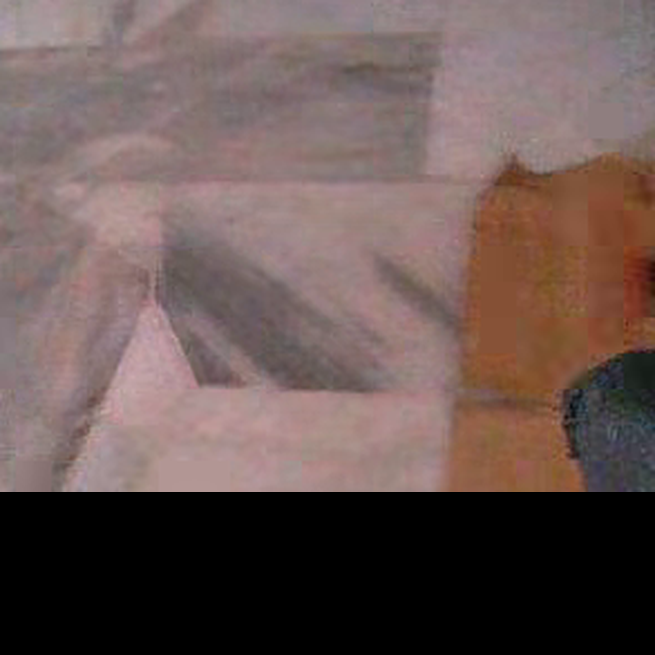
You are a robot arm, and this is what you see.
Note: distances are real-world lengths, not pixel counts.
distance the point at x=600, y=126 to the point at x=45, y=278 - 693 mm
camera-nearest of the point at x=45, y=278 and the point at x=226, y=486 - The point at x=226, y=486
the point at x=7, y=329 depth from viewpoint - 1011 mm
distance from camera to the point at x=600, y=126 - 1153 mm
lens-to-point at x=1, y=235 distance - 1119 mm
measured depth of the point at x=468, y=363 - 926 mm
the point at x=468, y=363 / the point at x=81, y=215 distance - 519 mm
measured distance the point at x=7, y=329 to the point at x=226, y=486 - 342 mm
